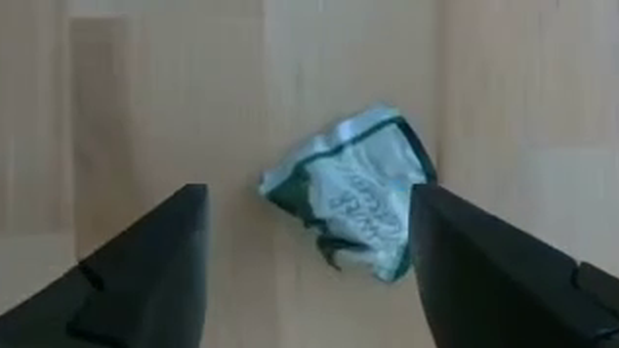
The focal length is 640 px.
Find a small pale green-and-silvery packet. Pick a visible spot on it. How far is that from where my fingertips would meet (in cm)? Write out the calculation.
Where the fingertips would meet: pixel (325, 219), depth ~ 10.9 cm
Small pale green-and-silvery packet: pixel (342, 180), depth ~ 13.8 cm
Ahead = object depth - fingertip depth = 13.8 - 10.9 = 2.9 cm
Right of the fingertips ~ 0.6 cm
Down from the fingertips ~ -0.3 cm
Total distance = sqrt(ahead**2 + right**2 + down**2) = sqrt(2.9**2 + 0.6**2 + (-0.3)**2) = 3.0 cm
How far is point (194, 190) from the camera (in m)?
0.10
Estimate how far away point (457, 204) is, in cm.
9.6
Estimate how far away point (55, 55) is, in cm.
14.1
